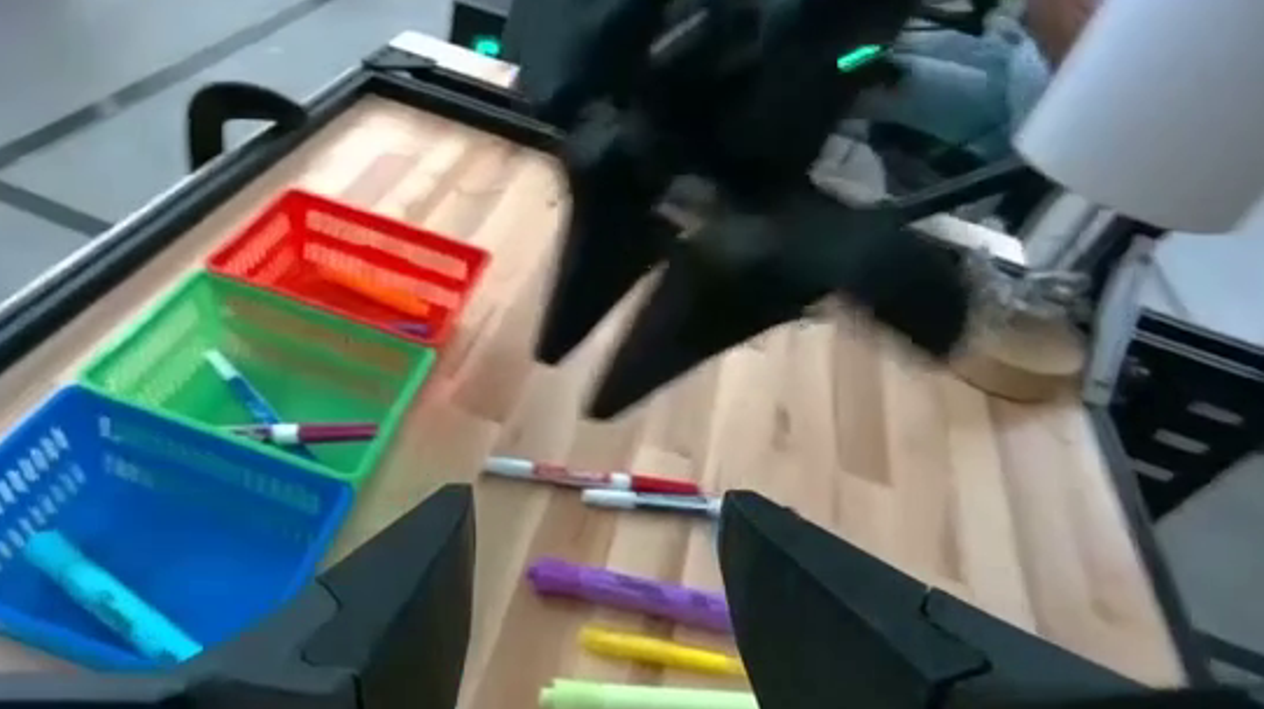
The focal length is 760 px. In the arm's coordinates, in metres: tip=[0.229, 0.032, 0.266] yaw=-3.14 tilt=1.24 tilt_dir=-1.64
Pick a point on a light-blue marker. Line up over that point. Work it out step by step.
Light-blue marker: pixel (85, 595)
Spot straight below the gripper: below the picture
Error right in the picture ~ -0.169 m
Error up in the picture ~ 0.130 m
Picture right, in the arm's axes = (cos(yaw), sin(yaw)) = (cos(-3.14), sin(-3.14)) = (-1.000, -0.002)
Picture up, in the arm's axes = (-sin(yaw), cos(yaw)) = (0.002, -1.000)
Move = error right * picture right + error up * picture up = -0.169 * (-1.000, -0.002) + 0.130 * (0.002, -1.000) = (0.169, -0.130) m
Goal = tip + move = (0.229, 0.032) + (0.169, -0.130) = (0.398, -0.098) m
Length of the move = sqrt(0.169**2 + (-0.130)**2) = 0.213 m
Lined up before the move (within 0.02 m)? 0.213 >= 0.02, so no
